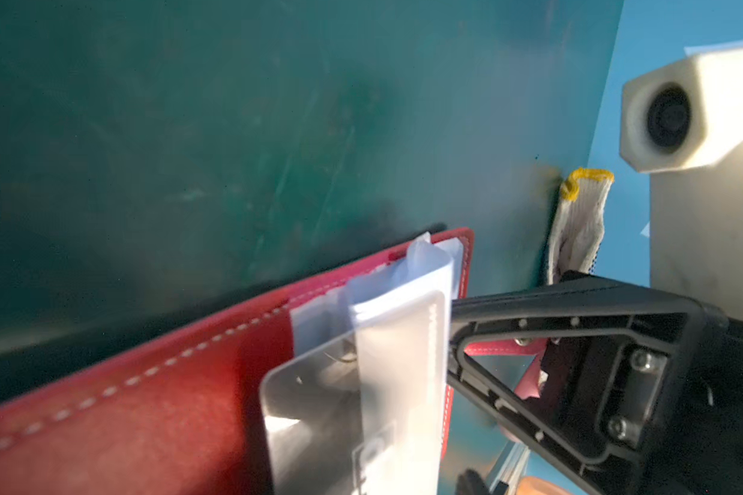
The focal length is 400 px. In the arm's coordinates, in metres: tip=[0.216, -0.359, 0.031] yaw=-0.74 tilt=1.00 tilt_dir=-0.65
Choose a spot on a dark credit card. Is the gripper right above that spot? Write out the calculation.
Dark credit card: pixel (317, 428)
Spot straight below the gripper: (346, 460)
Offset right in the picture ≈ -0.006 m
Offset up in the picture ≈ 0.013 m
Picture right, in the arm's axes = (cos(yaw), sin(yaw)) = (cos(-0.74), sin(-0.74)) = (0.738, -0.674)
Picture up, in the arm's axes = (-sin(yaw), cos(yaw)) = (0.674, 0.738)
Move = offset right · picture right + offset up · picture up = -0.006 · (0.738, -0.674) + 0.013 · (0.674, 0.738) = (0.004, 0.014) m
New position = tip + move = (0.216, -0.359) + (0.004, 0.014) = (0.220, -0.345) m
Distance to move = √(0.004² + 0.014²) = 0.015 m
Lined up (within 0.02 m)? 0.015 < 0.02, so yes
